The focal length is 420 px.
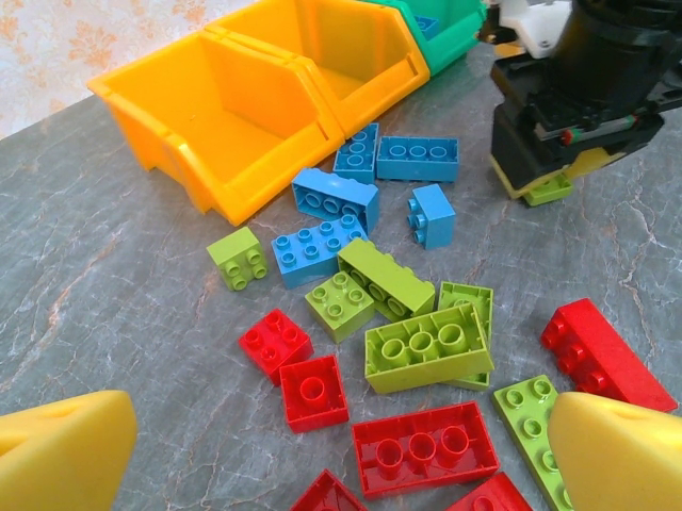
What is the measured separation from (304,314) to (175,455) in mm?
109

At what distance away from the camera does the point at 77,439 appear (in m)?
0.075

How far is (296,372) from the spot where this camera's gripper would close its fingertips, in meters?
0.141

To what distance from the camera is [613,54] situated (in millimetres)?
203

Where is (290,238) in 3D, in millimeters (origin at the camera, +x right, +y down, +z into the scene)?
(-32, -12, 295)

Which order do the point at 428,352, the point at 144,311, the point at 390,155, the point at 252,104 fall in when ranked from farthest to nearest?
the point at 252,104 > the point at 390,155 > the point at 144,311 > the point at 428,352

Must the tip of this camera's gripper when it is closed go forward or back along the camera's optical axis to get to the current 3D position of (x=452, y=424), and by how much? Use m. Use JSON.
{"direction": "forward", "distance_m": 0.119}

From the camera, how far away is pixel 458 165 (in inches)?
12.70

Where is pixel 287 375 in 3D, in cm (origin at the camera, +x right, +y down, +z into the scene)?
(-2.7, 6.5, 22.9)

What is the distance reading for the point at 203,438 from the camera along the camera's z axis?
0.233m

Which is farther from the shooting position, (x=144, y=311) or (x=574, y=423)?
(x=144, y=311)

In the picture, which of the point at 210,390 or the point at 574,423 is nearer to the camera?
the point at 574,423

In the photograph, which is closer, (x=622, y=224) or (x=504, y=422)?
(x=504, y=422)

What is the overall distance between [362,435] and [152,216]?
0.252 meters

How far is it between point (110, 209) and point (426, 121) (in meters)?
0.298

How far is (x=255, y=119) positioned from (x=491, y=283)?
27.1 centimetres

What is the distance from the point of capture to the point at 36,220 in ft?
1.186

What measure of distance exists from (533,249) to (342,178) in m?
0.144

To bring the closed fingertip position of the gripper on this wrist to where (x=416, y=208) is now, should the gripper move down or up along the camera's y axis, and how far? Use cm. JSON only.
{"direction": "up", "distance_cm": 6.9}

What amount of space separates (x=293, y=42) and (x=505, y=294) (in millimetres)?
365

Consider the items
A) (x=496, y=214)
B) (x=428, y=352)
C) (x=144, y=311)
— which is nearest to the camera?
(x=428, y=352)

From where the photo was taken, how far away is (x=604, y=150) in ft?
0.882

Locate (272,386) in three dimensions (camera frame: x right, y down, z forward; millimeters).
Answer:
(-38, 77, 248)

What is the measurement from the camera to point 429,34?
471 millimetres

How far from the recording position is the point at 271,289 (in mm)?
292

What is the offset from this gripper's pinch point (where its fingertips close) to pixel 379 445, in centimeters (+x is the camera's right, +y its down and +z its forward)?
(2.0, 5.6, 10.7)

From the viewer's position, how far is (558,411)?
91 millimetres
